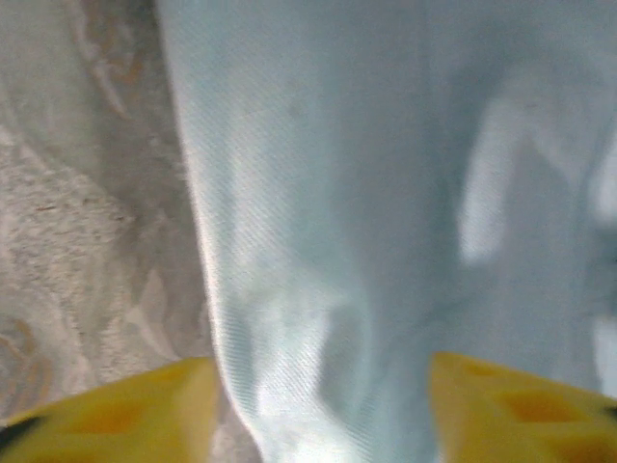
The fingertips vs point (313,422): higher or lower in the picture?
higher
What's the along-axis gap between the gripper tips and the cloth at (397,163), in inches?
roughly 2.3 in
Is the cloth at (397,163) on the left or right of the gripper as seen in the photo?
right
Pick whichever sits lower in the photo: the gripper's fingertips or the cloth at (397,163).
the gripper's fingertips
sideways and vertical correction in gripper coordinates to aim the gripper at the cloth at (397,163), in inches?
right 1.1 in, then up 1.5 in
